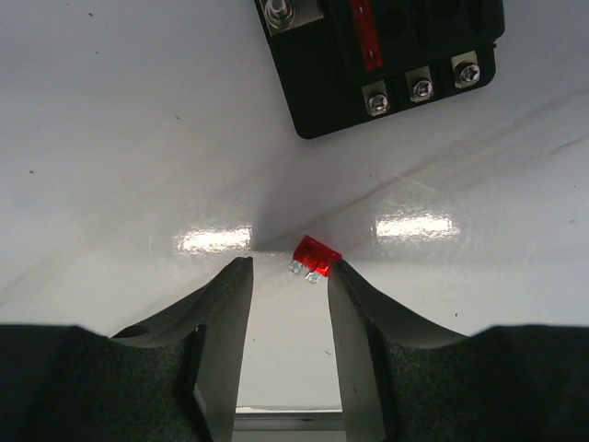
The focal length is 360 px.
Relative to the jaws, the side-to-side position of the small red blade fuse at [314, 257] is 1.3 cm right.
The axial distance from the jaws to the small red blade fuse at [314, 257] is 0.7 cm.
